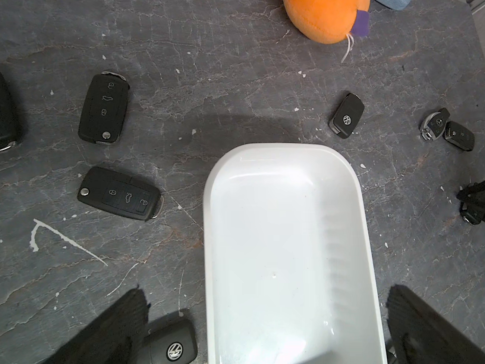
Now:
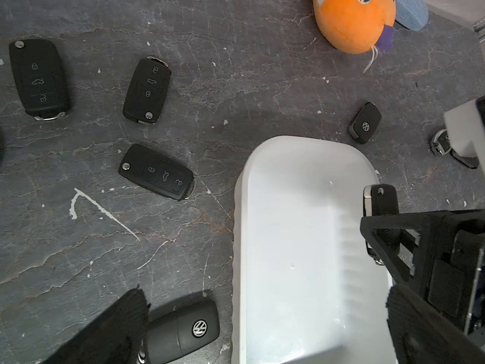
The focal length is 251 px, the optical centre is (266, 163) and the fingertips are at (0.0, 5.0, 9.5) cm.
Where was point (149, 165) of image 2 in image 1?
[110, 187]
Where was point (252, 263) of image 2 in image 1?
[224, 277]
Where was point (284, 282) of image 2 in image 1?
[265, 292]
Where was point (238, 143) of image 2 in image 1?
[208, 153]
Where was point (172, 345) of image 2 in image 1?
out of view
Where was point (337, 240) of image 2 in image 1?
[322, 243]
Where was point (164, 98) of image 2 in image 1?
[125, 114]
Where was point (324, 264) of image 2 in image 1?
[308, 269]
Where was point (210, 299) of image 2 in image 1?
[186, 319]
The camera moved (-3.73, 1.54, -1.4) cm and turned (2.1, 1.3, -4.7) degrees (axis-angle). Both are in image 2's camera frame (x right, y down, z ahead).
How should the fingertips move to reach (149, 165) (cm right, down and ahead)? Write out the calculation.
Match in image 1: (110, 187)
Lens distortion: small
Without the rotation = (110, 187) rotated by (-2.1, -1.3, 4.7) degrees = (100, 183)
Shift in x = 100 - 149 = -49 px
Pixels from centre = 100 - 266 = -166 px
Depth = (focal length × move right - pixels from centre × move ahead) / shift = (251 × (-3.73) - (-166) × (-1.4)) / (-49) = (-936.23 - 232.4) / (-49) = -1168.63 / (-49) = 23.8 cm
Right of the camera = (x - centre x) × depth / focal length = (149 - 266) × 23.8 / 251 = -11.1 cm
Down from the camera = (y - centre y) × depth / focal length = (165 - 163) × 23.8 / 251 = 0.2 cm
From the fingertips = (right, down, depth) - fingertips = (-11.1, 0.2, 23.8) - (0.0, 5.0, 9.5) = (-11.1, -4.8, 14.3) cm
Would the fingertips close on that exact spot? no
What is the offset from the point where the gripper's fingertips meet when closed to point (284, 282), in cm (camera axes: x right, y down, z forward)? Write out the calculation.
Match in image 1: (265, 292)
Lens distortion: small
Without the rotation = (265, 292) rotated by (-2.1, -1.3, 4.7) degrees = (248, 303)
Shift in x = 248 - 284 = -36 px
Pixels from centre = 248 - 266 = -18 px
Depth = (focal length × move right - pixels from centre × move ahead) / shift = (251 × (-3.73) - (-18) × (-1.4)) / (-36) = (-936.23 - 25.2) / (-36) = -961.43 / (-36) = 26.7 cm
Right of the camera ≈ 1.9 cm
Down from the camera ≈ 11.9 cm
From the fingertips = (right, down, depth) - fingertips = (1.9, 11.9, 26.7) - (0.0, 5.0, 9.5) = (1.9, 6.9, 17.2) cm
Would the fingertips close on that exact spot? no
